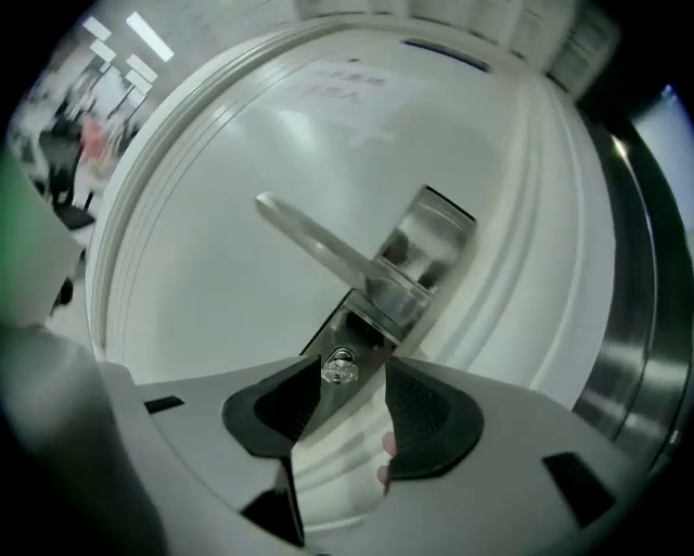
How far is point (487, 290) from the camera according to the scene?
118 mm

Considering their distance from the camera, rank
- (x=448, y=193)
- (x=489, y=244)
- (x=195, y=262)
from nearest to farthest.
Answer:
1. (x=489, y=244)
2. (x=448, y=193)
3. (x=195, y=262)

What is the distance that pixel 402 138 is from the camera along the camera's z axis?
0.569 ft

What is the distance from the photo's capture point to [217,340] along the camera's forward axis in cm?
16.8

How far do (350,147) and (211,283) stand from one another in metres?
0.252

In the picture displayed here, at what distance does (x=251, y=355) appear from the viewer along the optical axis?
162 millimetres

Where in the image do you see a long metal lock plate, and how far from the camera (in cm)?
(418, 254), 15.1 cm

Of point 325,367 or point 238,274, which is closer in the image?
point 325,367

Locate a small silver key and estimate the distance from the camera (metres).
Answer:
[339, 369], 0.144 metres

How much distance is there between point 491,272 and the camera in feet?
0.395

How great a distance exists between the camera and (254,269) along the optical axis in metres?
0.173

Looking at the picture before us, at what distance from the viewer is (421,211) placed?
0.513 feet

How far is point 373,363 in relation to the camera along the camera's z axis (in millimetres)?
140

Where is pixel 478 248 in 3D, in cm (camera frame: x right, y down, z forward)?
(13.8, -3.1, 14.6)

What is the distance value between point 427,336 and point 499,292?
0.254ft

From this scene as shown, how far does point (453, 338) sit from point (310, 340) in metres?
0.133

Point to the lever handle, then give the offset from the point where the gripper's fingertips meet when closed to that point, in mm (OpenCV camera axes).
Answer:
(326, 249), offset (-6, -70, -9)

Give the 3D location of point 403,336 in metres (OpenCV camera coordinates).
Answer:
(0.051, 0.054, 0.141)

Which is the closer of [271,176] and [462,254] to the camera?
[462,254]

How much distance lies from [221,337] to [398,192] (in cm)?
27.2
